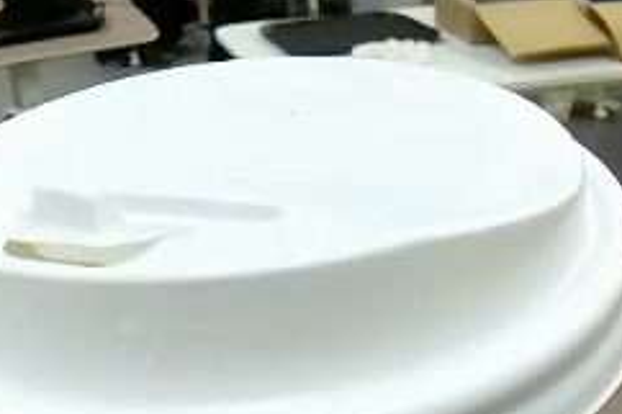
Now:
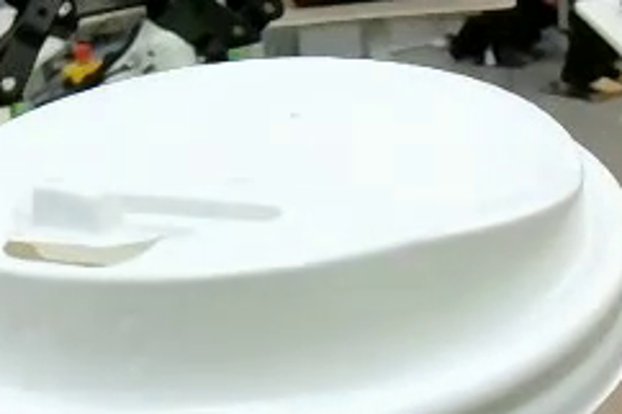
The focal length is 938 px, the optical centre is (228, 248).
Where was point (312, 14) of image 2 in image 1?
out of view
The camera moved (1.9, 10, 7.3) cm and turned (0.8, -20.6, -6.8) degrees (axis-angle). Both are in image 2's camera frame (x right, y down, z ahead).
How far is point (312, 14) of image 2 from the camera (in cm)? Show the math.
Same point in image 1: out of view, so can't triangulate
Depth by eye ≈ 192.2 cm
